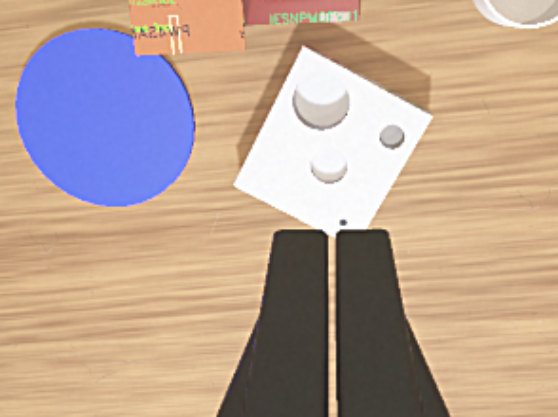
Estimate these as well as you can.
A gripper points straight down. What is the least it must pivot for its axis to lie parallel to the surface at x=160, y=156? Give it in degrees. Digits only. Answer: 90
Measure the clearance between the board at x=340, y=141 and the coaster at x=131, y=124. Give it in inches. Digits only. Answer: 1.2
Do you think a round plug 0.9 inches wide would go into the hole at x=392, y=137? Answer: No
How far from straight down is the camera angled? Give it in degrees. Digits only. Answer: 22
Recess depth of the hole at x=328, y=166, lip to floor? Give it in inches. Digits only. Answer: 0.2
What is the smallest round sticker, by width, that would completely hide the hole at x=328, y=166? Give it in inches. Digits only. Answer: 0.8
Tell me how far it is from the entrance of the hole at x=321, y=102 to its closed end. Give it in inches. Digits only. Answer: 0.5
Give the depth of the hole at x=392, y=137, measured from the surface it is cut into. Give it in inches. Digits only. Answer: 0.5
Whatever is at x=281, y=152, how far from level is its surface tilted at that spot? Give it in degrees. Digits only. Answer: 0
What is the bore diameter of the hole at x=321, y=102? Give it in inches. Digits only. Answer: 1.2
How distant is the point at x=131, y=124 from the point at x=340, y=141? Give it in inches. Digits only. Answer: 4.7
